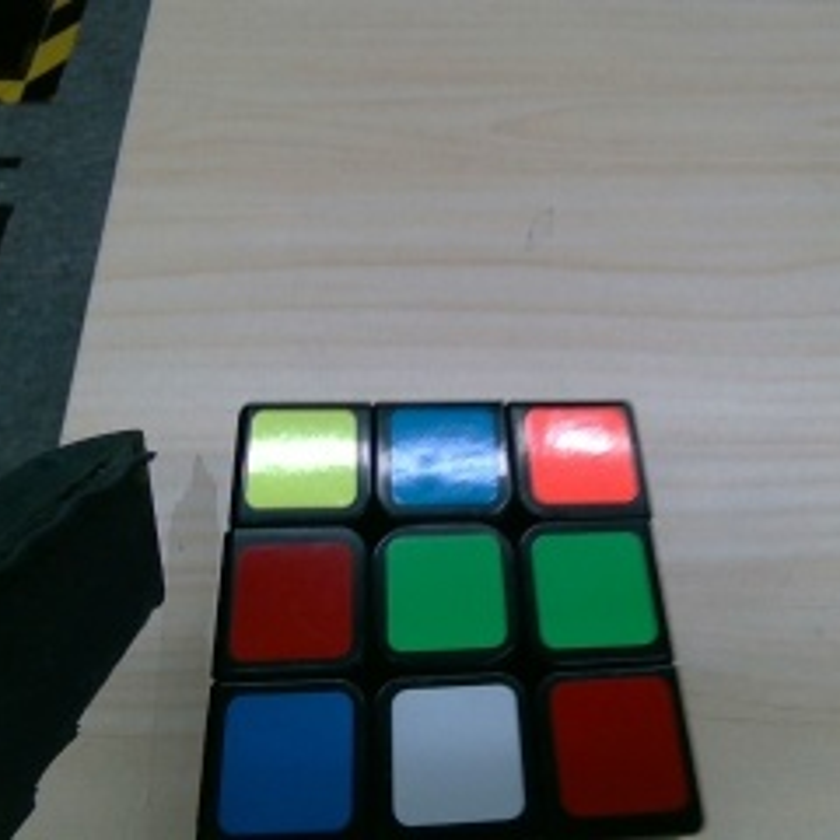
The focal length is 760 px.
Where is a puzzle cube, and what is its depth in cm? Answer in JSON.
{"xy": [449, 621], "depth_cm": 9.3}
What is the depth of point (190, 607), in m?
0.149
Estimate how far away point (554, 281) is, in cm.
19.3
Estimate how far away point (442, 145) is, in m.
0.215
